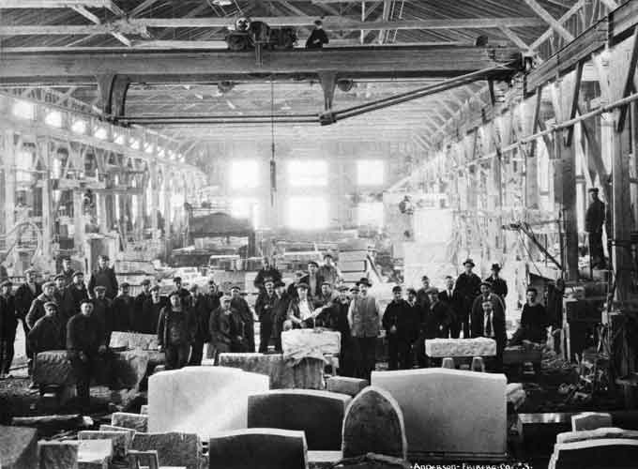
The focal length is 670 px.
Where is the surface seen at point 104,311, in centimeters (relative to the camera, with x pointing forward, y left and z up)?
(1130, 361, -130)

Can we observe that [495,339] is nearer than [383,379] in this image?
No

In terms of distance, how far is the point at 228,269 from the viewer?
2092cm

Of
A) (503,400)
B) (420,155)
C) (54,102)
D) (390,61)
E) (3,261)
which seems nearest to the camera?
(503,400)

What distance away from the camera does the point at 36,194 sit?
24781 millimetres

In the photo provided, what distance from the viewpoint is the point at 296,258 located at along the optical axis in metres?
22.4

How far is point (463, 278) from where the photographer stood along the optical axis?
12.0m

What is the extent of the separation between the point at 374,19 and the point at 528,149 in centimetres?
792

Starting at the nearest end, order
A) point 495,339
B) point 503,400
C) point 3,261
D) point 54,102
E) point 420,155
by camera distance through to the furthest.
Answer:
point 503,400
point 495,339
point 3,261
point 54,102
point 420,155

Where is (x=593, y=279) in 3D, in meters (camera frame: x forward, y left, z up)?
(11.70, -4.78, -0.78)

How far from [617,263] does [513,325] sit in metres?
5.10

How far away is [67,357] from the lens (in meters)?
9.80

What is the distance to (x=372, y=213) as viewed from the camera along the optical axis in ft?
135

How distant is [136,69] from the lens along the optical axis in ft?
28.3

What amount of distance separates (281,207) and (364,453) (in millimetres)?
36358

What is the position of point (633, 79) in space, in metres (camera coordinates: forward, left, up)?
(9.16, -4.29, 2.12)

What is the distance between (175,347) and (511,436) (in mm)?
5424

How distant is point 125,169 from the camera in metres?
24.3

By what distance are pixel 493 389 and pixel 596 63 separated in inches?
246

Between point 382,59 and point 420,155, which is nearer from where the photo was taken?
point 382,59

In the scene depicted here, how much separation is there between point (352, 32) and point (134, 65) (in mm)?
13720

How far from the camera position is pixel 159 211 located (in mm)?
34594
